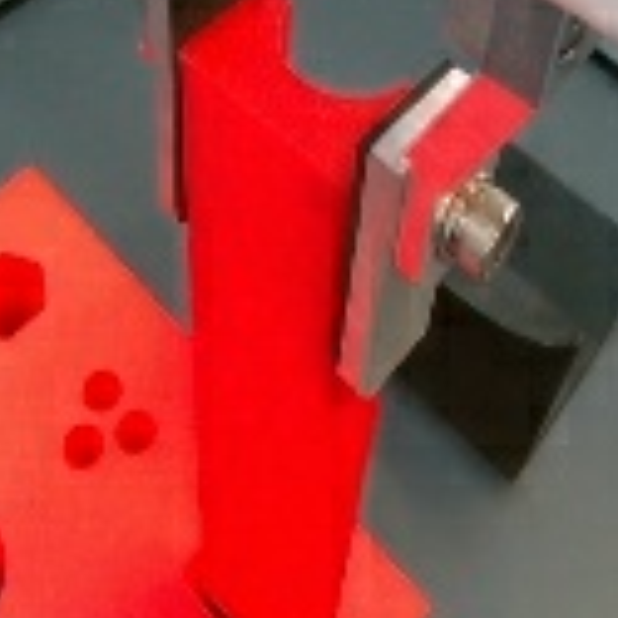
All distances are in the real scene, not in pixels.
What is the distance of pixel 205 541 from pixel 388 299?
10.8 centimetres

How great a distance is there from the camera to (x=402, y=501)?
33.9 cm

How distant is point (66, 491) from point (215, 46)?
0.17m

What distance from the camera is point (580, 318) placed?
39.3 cm

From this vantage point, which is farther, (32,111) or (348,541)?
(32,111)

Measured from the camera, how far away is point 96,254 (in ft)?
1.06

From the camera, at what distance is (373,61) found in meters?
0.49

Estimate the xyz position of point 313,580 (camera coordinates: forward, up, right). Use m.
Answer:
(0.194, -0.052, 0.001)

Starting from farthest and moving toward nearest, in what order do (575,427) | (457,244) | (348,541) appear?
(575,427), (348,541), (457,244)

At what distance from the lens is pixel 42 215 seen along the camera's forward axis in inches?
13.09

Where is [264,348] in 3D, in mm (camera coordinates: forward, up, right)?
(153, -6, -9)

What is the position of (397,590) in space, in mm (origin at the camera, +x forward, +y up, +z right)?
(266, -73, 31)

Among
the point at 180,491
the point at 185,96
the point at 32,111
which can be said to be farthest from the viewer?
the point at 32,111

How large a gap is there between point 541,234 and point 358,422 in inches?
10.38

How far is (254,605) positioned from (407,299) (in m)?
0.11

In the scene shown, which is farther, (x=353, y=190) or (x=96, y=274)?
(x=96, y=274)

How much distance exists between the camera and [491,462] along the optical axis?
0.35m

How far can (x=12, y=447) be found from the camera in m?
0.28

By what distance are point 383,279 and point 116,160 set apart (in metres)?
0.33

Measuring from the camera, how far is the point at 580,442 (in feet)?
1.20

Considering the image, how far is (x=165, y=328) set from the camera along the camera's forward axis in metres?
0.31

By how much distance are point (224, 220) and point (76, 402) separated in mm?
167

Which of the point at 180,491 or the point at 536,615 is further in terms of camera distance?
the point at 536,615
